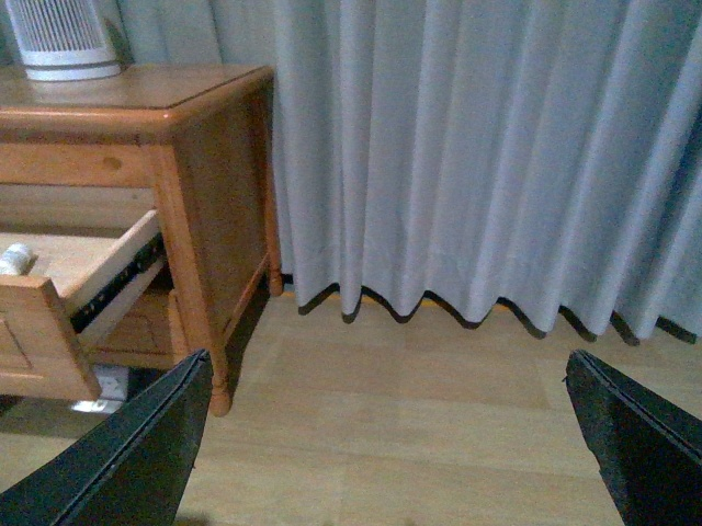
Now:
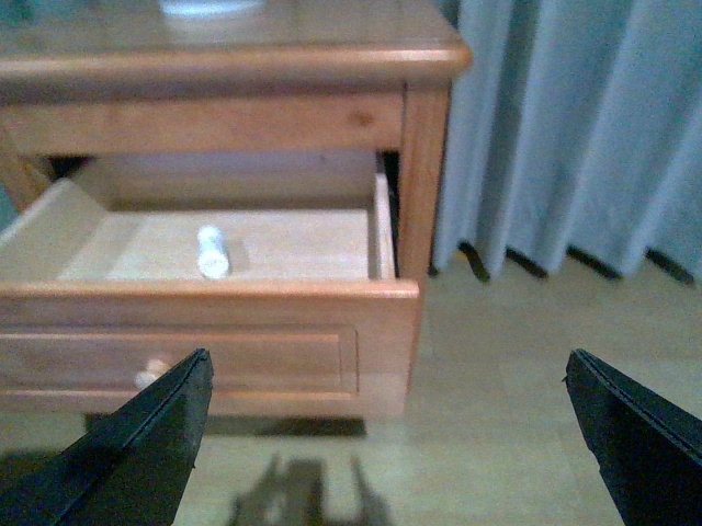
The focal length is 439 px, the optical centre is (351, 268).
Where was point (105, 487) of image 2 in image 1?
on the gripper
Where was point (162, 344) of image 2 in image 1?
hidden
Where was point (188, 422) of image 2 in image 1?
on the gripper
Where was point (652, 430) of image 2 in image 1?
on the gripper
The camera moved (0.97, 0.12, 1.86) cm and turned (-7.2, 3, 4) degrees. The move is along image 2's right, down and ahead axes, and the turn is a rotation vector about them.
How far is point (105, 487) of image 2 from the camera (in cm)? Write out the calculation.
Same point in image 1: it moves with the camera, so can't triangulate
Depth by eye ≈ 6.4 cm
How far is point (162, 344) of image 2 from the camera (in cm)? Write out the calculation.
Same point in image 1: hidden, so can't triangulate
Depth by eye ≈ 30.3 cm
